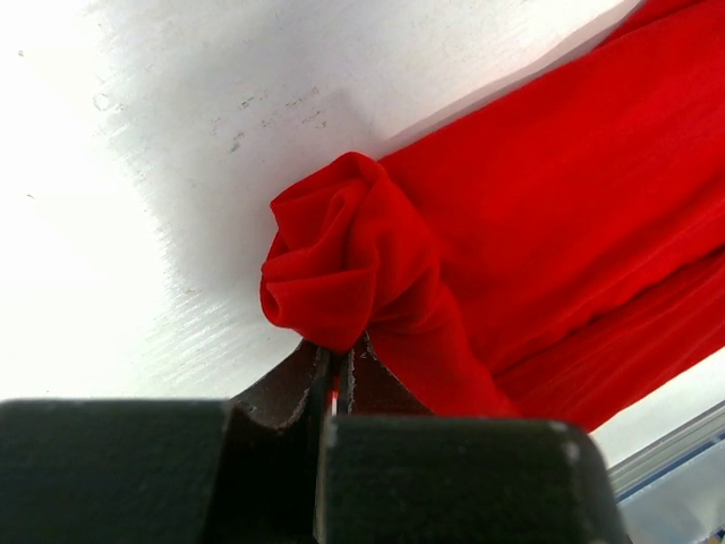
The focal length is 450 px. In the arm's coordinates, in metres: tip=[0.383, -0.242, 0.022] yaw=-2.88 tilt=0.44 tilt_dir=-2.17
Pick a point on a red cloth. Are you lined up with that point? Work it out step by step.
Red cloth: pixel (527, 260)
Spot straight below the gripper: (335, 310)
Gap right in the picture: about 0.074 m
Gap up in the picture: about 0.009 m
Picture right, in the arm's axes = (cos(yaw), sin(yaw)) = (cos(-2.88), sin(-2.88)) = (-0.966, -0.259)
Picture up, in the arm's axes = (-sin(yaw), cos(yaw)) = (0.259, -0.966)
Move = gap right * picture right + gap up * picture up = 0.074 * (-0.966, -0.259) + 0.009 * (0.259, -0.966) = (-0.069, -0.028) m
Goal = tip + move = (0.383, -0.242) + (-0.069, -0.028) = (0.314, -0.270) m
Length of the move = sqrt((-0.069)^2 + (-0.028)^2) = 0.074 m
Lined up (within 0.02 m)? 0.074 >= 0.02, so no
